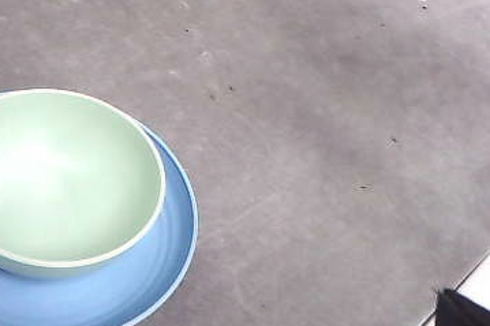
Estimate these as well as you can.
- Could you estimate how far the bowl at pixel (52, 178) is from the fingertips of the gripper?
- 350 mm
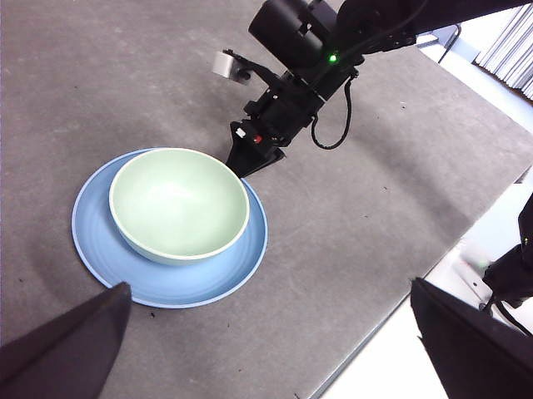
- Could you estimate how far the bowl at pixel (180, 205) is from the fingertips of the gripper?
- 330 mm
